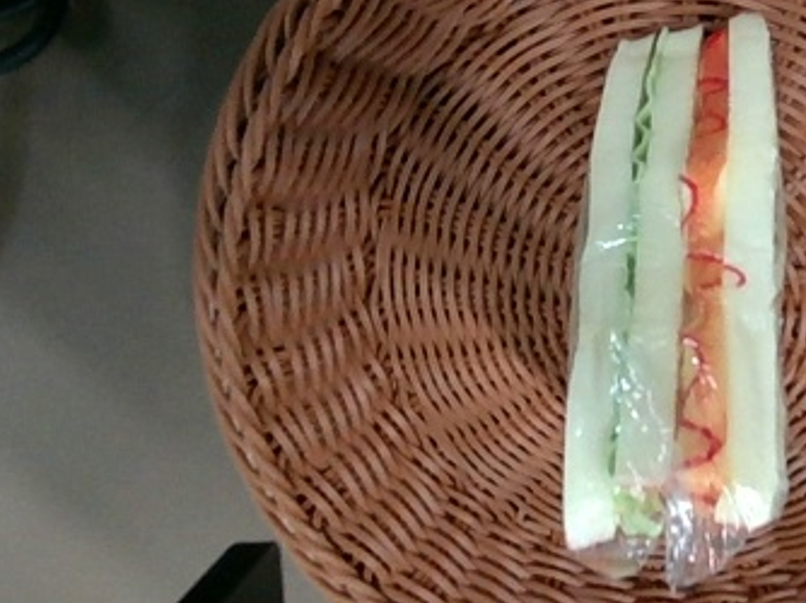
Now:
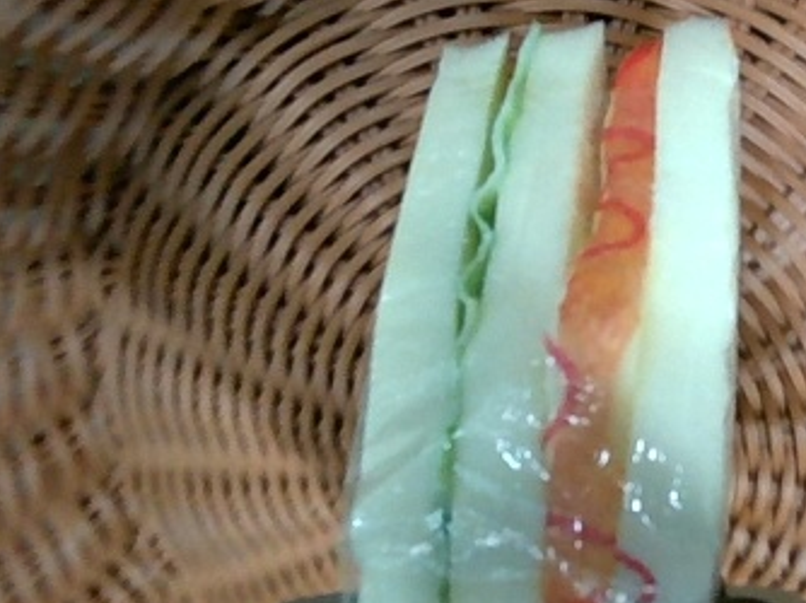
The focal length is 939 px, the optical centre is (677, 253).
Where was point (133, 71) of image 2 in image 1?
[408, 70]
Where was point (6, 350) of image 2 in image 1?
[325, 261]
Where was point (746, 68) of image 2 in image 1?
[801, 43]
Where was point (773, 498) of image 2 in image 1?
out of view
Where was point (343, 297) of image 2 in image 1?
[543, 212]
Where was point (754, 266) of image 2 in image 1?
out of view
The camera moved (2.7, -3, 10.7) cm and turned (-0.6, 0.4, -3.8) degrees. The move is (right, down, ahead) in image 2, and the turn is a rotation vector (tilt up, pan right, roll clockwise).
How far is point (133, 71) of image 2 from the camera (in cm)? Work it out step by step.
In image 1: (408, 70)
Lens distortion: small
Without the rotation = (408, 70) rotated by (0.6, -0.4, 3.8) degrees = (413, 42)
Parallax in x = 413 - 133 = 280 px
Pixels from centre = 413 - 677 = -264 px
Depth = (focal length * move right - pixels from centre * move ahead) / parallax = (939 * 2.7 - (-264) * 10.7) / 280 = (2535.3 - (-2824.8)) / 280 = 5360.1 / 280 = 19.1 cm
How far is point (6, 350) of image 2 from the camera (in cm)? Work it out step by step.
In image 1: (325, 261)
Lens distortion: small
Without the rotation = (325, 261) rotated by (0.6, -0.4, 3.8) degrees = (318, 228)
Parallax in x = 318 - 6 = 312 px
Pixels from centre = 318 - 677 = -359 px
Depth = (focal length * move right - pixels from centre * move ahead) / parallax = (939 * 2.7 - (-359) * 10.7) / 312 = (2535.3 - (-3841.3)) / 312 = 6376.6 / 312 = 20.4 cm
